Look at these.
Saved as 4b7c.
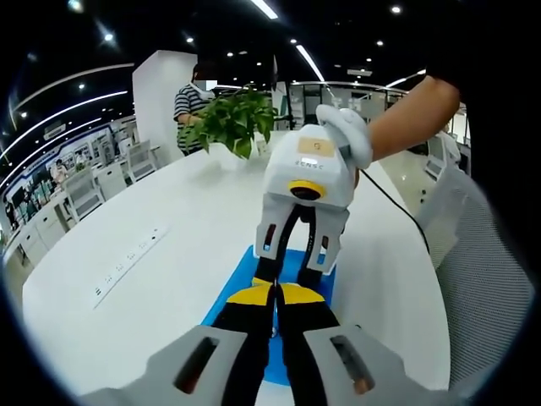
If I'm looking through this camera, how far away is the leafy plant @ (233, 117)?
53.6 cm

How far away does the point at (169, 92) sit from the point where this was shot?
221.2 cm

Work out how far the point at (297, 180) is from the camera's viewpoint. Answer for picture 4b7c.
11.9 cm

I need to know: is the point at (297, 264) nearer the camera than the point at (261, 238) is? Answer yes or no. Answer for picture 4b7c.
no

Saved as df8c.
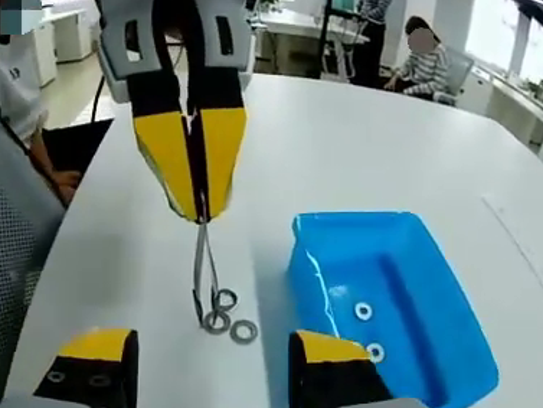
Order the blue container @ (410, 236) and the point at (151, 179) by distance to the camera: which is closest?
the blue container @ (410, 236)

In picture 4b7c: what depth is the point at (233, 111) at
54.6 cm

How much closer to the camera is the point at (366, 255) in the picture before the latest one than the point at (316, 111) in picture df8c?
26.2 cm

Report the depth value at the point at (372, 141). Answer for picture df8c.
47.7 cm

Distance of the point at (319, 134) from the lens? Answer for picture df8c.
46.3 cm

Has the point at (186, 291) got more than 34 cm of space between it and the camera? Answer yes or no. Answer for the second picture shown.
no

